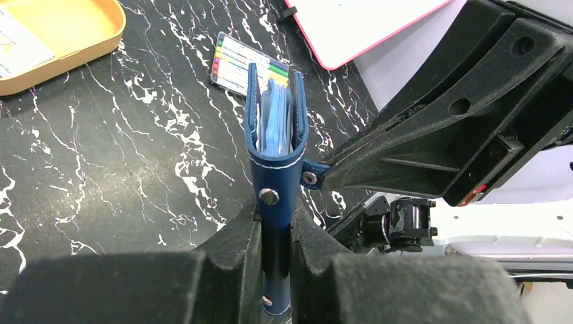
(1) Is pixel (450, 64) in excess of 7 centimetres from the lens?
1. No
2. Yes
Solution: 2.
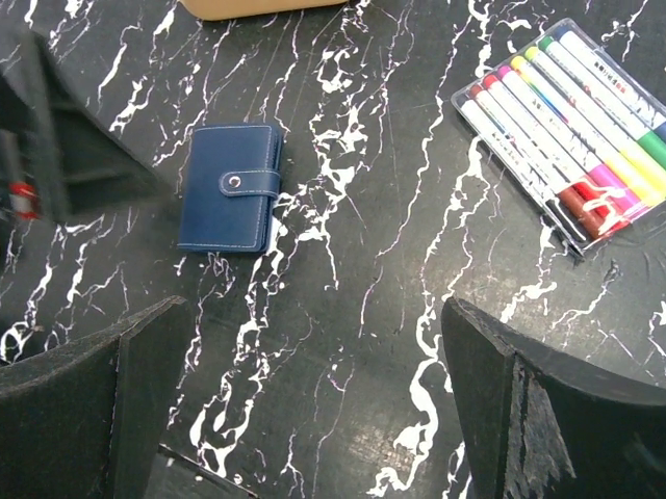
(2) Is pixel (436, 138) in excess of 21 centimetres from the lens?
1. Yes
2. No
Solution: 1.
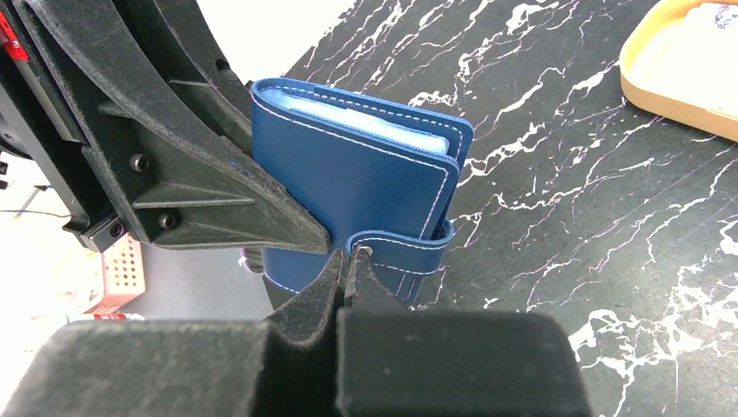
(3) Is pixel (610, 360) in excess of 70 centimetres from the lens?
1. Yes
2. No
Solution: 2.
